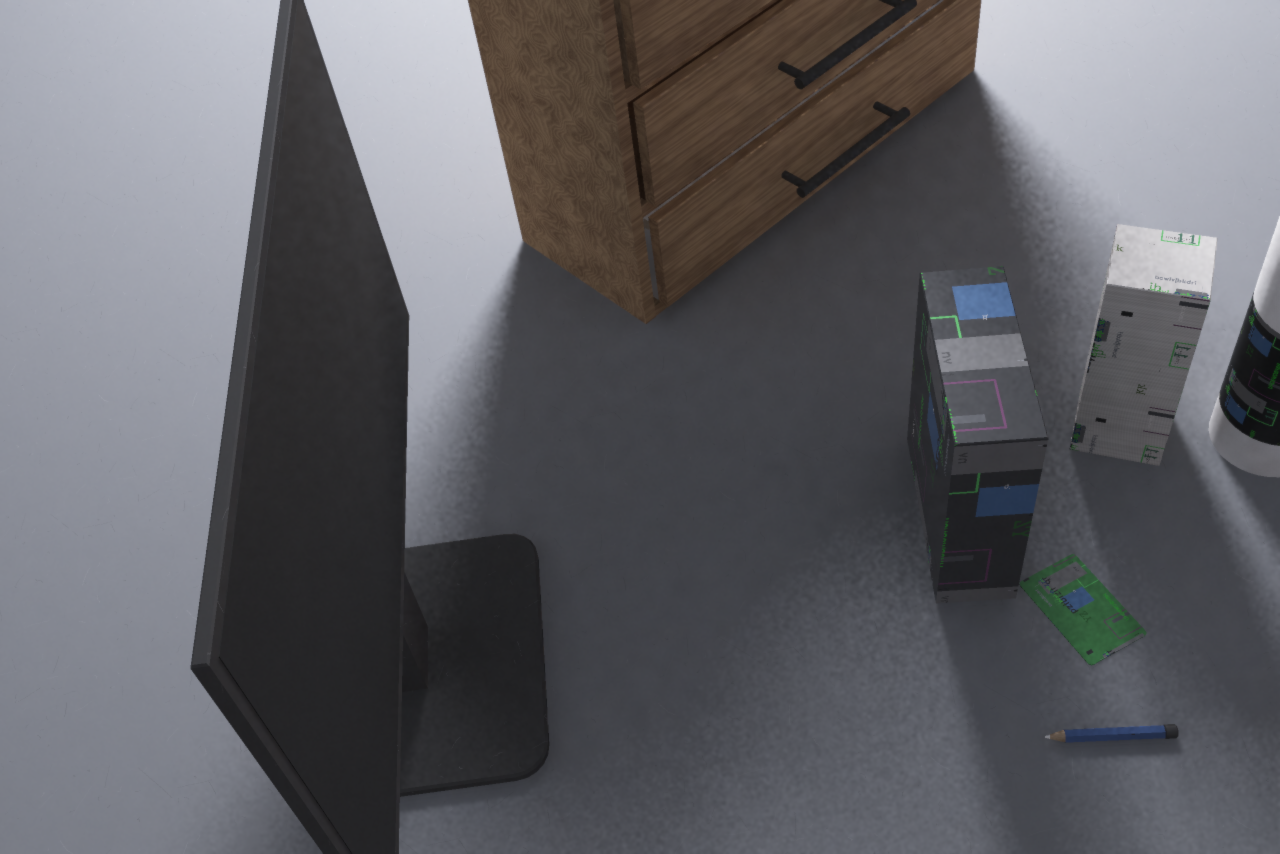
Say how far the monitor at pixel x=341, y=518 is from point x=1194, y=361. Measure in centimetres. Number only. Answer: 77.0
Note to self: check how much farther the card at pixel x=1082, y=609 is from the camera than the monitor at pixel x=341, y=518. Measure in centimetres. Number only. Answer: 23.0
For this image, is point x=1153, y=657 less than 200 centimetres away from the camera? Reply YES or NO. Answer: YES
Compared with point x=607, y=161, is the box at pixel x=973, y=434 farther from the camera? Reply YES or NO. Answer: NO
